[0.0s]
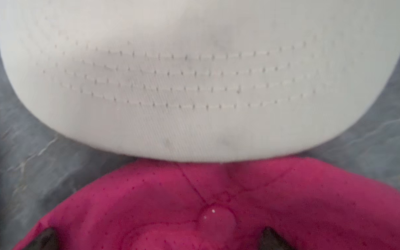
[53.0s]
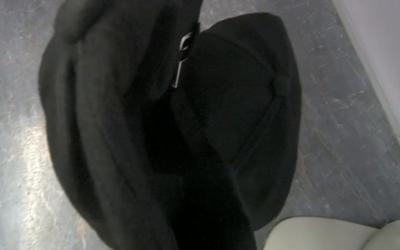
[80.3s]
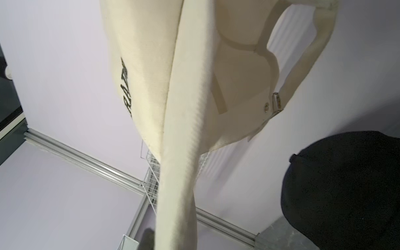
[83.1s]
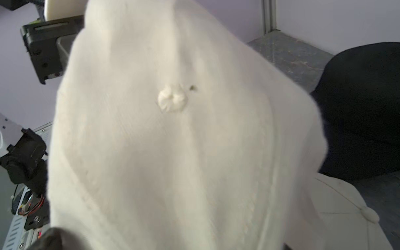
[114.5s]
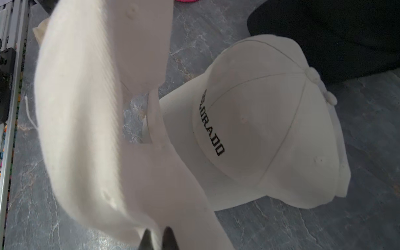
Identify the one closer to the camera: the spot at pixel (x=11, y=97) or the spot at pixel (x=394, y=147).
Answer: the spot at pixel (x=394, y=147)
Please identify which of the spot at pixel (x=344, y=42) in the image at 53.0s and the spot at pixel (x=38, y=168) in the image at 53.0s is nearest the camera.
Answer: the spot at pixel (x=38, y=168) in the image at 53.0s
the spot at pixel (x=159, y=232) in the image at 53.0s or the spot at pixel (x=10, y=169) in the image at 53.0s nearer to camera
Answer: the spot at pixel (x=159, y=232) in the image at 53.0s
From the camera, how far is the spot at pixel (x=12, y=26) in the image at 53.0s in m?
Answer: 0.30 metres
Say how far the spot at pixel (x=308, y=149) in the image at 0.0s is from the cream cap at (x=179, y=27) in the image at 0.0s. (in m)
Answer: 0.07 metres
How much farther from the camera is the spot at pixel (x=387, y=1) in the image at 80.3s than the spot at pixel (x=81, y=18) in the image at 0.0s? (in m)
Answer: 0.27 metres
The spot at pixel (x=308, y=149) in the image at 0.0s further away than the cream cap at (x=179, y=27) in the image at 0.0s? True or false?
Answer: true
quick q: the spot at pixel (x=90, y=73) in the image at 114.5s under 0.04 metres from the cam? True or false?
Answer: false
